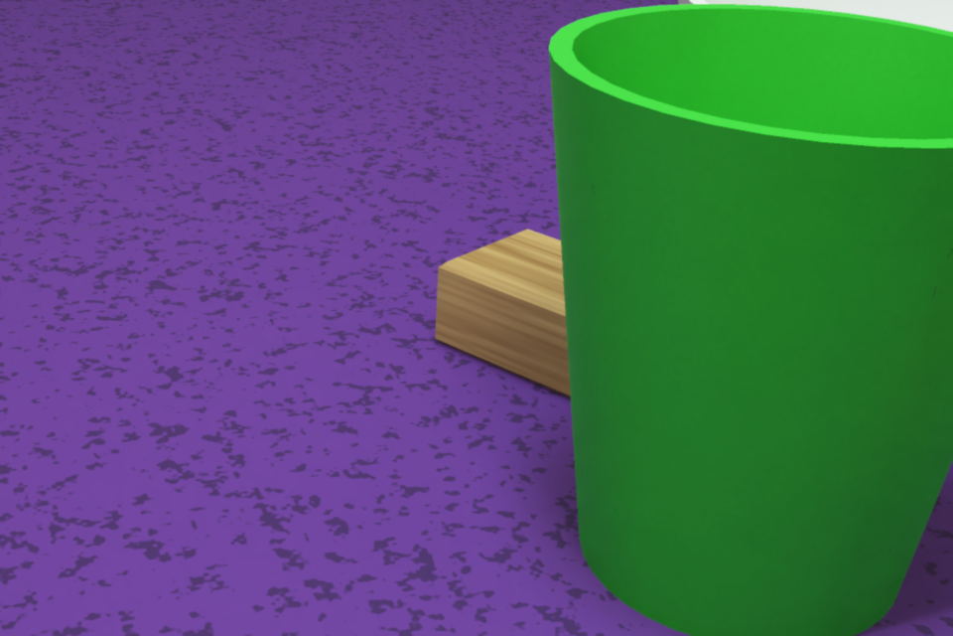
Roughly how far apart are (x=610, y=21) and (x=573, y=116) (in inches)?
1.26

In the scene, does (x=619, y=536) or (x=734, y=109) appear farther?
(x=734, y=109)

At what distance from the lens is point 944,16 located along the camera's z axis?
1.191 feet

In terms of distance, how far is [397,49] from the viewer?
0.48 meters

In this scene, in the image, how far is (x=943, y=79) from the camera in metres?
0.20

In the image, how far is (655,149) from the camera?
0.16 meters

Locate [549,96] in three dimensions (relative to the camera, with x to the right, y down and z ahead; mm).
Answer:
(23, -69, 433)

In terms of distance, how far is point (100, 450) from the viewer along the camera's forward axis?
22.8cm

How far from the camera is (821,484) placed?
17.5 centimetres

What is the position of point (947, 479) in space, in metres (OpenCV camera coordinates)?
(0.080, 0.027, 0.235)

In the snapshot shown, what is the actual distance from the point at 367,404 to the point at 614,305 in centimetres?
8.2

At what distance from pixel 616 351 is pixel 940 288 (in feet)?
0.13

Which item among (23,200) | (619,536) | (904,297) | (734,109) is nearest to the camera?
(904,297)

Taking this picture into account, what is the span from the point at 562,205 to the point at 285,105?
0.24m

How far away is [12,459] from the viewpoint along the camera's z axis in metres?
0.22

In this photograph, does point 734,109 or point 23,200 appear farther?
point 23,200

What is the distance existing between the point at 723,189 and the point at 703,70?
59 mm

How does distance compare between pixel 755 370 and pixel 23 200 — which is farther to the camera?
pixel 23 200

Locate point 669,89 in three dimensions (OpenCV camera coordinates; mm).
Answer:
(29, -34, 209)

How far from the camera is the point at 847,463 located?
0.17 meters

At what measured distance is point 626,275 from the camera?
17.1cm

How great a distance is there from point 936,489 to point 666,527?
0.04 m

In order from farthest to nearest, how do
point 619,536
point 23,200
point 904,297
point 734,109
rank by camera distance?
point 23,200 → point 734,109 → point 619,536 → point 904,297
